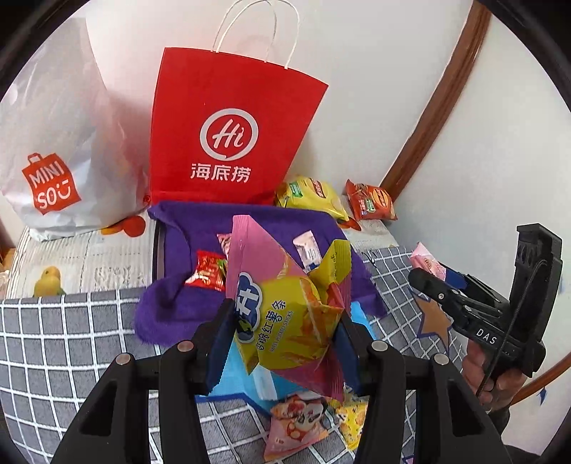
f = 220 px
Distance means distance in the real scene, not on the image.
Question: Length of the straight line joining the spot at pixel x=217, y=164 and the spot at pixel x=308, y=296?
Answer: 28.1 centimetres

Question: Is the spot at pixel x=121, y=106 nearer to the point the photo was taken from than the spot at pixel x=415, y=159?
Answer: yep

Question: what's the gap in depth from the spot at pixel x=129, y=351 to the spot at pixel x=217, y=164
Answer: 12.3 centimetres

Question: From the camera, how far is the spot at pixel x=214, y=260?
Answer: 28.3 centimetres

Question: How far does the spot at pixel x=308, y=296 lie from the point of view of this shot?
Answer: 9.3 centimetres

